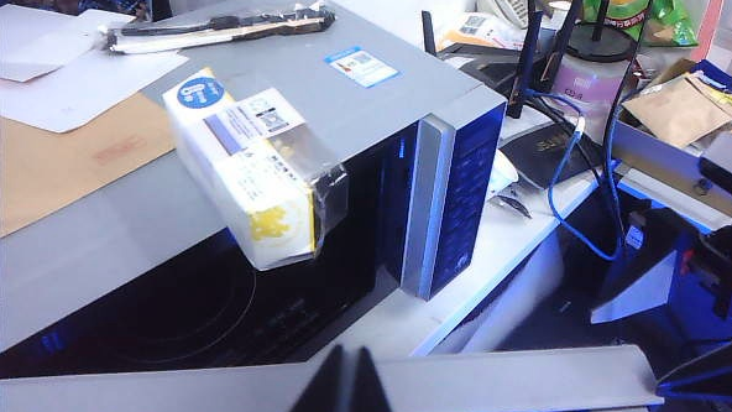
Distance check: which is closer to the gripper's fingertips, the brown envelope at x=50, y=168 or the box at x=277, y=187?
Options: the box | the brown envelope
the box
To get to the microwave at x=412, y=134, must the box at x=277, y=187 move right or left in the picture?
Options: right | left
right
The microwave at x=412, y=134 is the goal; which way does the box at x=277, y=187 move relative to the camera: farther or closer?
Options: closer | farther
farther
